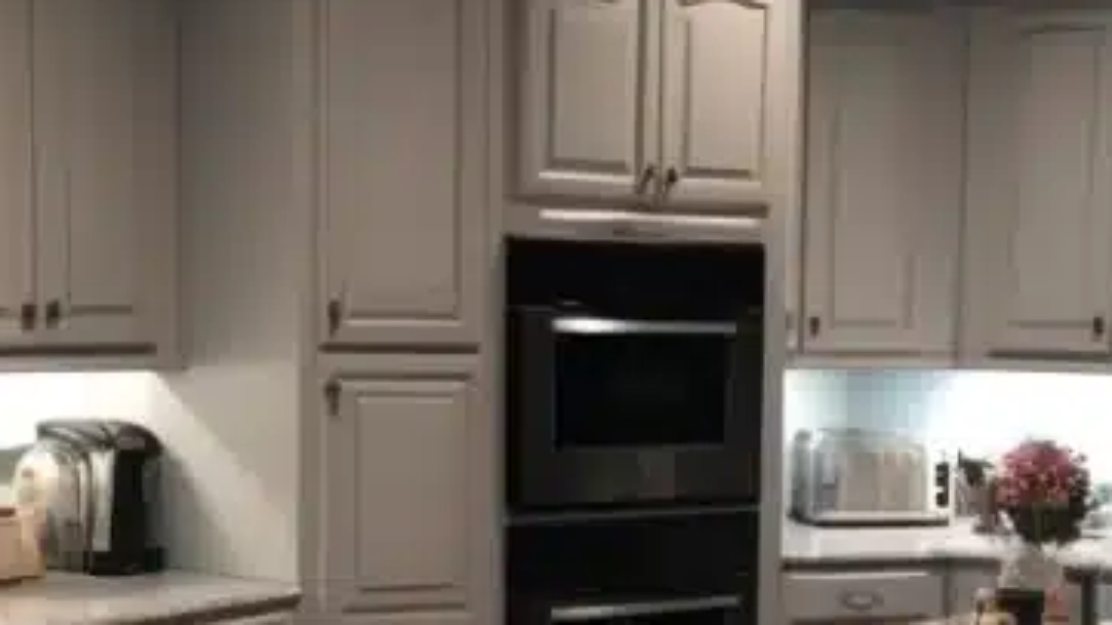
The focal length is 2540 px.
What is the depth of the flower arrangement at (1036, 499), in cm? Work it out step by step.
Opposite edges: (1043, 438), (1043, 547)
Actual span ≈ 17.0 cm
Span in the image = 547 - 438 = 109 px
Depth = focal length × actual span / span in the image = 2540 × 17.0 / 109 = 396.1 cm
